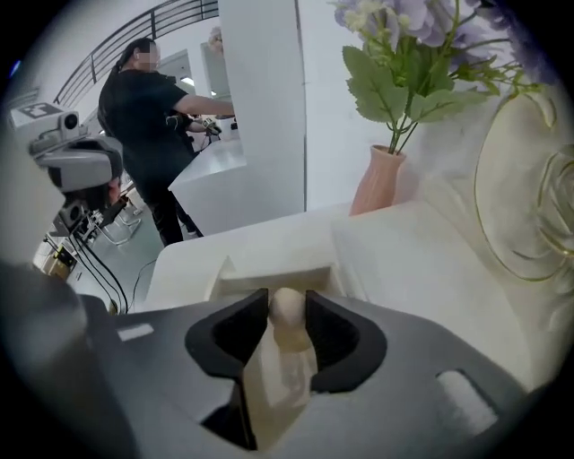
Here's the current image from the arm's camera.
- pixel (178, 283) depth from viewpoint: 0.167 m
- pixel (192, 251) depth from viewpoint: 0.214 m
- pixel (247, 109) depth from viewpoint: 0.374 m
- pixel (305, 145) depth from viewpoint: 0.512 m
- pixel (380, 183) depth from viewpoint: 0.147 m
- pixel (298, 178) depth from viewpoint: 0.613 m
